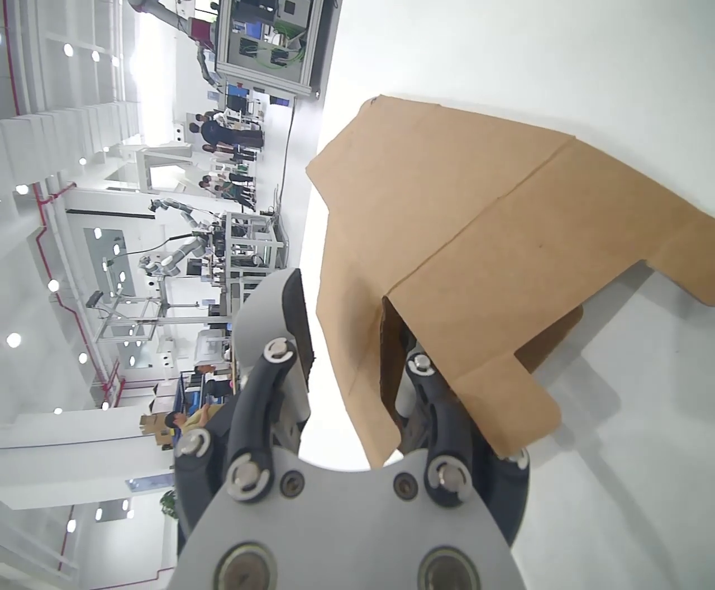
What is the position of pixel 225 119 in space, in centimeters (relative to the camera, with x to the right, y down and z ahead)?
(-289.3, -422.5, 612.1)

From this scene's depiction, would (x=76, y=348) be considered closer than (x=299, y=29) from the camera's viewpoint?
No

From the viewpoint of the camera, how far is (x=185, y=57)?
18.346 feet

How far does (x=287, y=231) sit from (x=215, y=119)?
4.423 m

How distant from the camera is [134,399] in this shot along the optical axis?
5.954 metres

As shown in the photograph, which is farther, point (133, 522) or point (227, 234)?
point (133, 522)

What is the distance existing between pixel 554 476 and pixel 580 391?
36mm

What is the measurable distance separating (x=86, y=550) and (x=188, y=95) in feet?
32.834

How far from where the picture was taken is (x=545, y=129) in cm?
9.6

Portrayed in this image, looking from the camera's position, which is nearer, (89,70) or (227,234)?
(227,234)

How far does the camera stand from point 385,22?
8.13 inches

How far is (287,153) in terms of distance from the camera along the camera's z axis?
12.158 feet

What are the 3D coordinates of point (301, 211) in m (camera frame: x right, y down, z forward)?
(-0.539, -0.998, 3.080)

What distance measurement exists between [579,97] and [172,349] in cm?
720.4

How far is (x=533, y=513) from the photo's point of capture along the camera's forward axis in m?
0.102

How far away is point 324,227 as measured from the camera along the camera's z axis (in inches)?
13.67

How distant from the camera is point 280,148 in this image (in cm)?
413.0
